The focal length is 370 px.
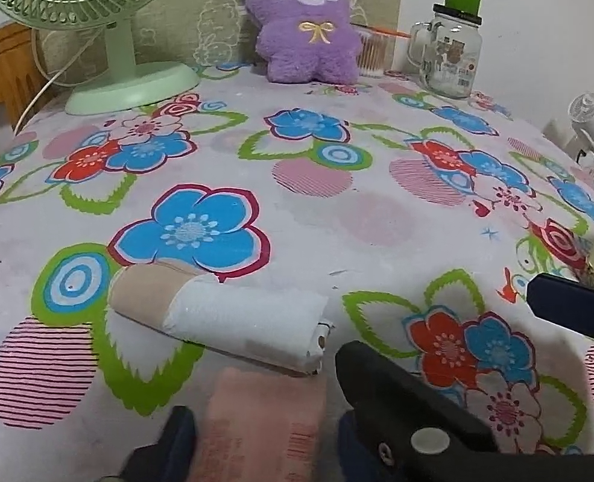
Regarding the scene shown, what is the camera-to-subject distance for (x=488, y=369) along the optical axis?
0.472ft

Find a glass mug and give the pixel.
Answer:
(450, 51)

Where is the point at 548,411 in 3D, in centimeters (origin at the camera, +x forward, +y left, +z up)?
(12.7, -11.7, -6.8)

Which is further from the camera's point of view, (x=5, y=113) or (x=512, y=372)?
(x=5, y=113)

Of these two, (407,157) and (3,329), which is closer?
(3,329)

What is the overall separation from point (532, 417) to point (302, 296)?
0.115 m

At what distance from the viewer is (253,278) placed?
0.569 ft

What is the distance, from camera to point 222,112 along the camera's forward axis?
34.8cm

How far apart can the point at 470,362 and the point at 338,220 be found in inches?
4.19

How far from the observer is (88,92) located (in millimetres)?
374

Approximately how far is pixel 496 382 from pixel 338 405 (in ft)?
0.246

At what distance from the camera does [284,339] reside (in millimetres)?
124

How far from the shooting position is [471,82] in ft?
1.583

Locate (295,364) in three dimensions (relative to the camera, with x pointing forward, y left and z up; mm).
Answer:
(123, 0, -42)

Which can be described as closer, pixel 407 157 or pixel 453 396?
pixel 453 396

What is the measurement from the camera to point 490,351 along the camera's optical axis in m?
0.151

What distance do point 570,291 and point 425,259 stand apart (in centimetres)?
8.6

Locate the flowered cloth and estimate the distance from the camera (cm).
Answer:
(320, 214), 21.7 cm

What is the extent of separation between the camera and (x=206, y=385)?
0.128 metres

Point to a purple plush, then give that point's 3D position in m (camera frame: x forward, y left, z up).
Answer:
(308, 27), at (0.416, -0.020, 0.275)
